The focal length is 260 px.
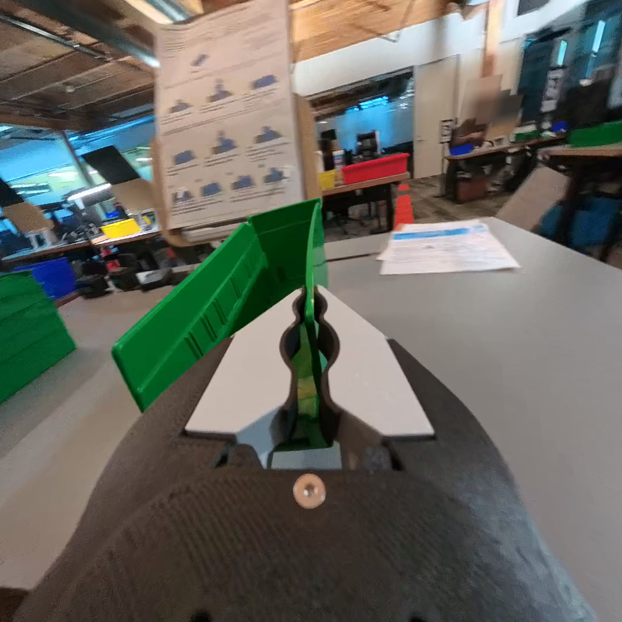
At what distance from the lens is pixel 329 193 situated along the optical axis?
1.706m

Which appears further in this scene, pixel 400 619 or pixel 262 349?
pixel 262 349

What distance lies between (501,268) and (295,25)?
23.119 ft

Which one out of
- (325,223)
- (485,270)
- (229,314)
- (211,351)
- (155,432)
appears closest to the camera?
(155,432)

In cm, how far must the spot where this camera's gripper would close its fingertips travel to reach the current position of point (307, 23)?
726.2

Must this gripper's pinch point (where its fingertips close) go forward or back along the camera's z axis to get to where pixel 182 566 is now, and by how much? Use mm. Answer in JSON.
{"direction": "back", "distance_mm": 112}

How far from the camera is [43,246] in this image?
230.5cm

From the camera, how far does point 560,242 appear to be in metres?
1.990

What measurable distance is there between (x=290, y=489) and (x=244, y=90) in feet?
2.086

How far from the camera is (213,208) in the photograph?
506 millimetres

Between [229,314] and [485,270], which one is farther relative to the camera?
[485,270]

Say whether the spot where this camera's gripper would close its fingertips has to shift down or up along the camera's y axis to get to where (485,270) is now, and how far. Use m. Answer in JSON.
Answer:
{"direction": "up", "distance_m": 0.054}

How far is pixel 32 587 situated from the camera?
0.182 meters

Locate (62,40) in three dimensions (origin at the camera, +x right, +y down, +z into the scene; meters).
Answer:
(-3.362, -3.664, 3.533)

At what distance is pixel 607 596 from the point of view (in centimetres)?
13.0

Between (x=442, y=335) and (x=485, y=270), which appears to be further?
(x=485, y=270)

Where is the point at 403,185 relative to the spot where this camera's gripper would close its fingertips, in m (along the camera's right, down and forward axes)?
(1.060, -1.421, 2.839)

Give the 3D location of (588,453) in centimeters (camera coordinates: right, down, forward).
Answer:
(19.6, 10.0, 18.4)

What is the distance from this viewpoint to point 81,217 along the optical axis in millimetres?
1967

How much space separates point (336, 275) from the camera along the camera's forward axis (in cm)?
55.3

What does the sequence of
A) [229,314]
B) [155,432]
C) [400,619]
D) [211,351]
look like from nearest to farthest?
[400,619] < [155,432] < [211,351] < [229,314]

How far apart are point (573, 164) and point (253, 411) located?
2.819 metres

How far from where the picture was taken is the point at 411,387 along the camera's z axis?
0.076 m

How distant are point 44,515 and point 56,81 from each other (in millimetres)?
7656

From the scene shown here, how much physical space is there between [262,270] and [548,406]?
1.042 feet

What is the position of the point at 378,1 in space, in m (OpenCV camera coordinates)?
(1.217, -5.552, 4.681)

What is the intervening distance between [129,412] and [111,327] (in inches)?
12.85
